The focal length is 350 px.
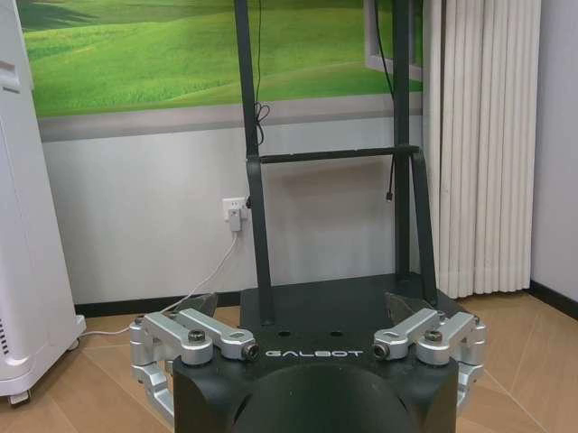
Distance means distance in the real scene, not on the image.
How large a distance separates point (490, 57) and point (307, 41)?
1.998 ft

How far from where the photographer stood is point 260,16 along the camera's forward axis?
3.975 ft

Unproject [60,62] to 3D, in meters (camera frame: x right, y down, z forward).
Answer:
(-0.774, -0.538, 1.201)

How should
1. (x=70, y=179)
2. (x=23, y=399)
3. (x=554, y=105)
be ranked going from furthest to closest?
(x=70, y=179) > (x=554, y=105) > (x=23, y=399)

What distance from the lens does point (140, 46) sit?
1207 mm

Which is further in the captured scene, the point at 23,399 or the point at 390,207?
the point at 390,207

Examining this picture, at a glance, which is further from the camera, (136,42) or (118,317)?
(118,317)

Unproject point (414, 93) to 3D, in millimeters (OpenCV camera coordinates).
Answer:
(477, -464, 1294)

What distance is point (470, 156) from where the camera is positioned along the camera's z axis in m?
1.207

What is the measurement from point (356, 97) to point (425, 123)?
10.32 inches

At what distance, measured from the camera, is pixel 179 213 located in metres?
1.334

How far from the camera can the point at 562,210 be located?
3.851 ft

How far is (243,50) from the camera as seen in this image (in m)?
1.103

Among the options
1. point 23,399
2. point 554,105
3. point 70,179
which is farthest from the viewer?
point 70,179

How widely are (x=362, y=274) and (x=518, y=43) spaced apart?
3.145 ft

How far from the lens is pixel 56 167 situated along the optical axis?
1.271 metres

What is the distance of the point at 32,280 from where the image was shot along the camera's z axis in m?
0.930

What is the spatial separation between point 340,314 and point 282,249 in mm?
375

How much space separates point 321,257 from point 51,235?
35.99 inches

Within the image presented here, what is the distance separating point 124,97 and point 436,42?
42.28 inches

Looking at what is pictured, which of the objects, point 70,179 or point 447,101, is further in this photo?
point 70,179

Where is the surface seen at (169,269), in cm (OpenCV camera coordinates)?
(-45.3, 19.6, 137.7)

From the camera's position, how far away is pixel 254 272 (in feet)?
4.574
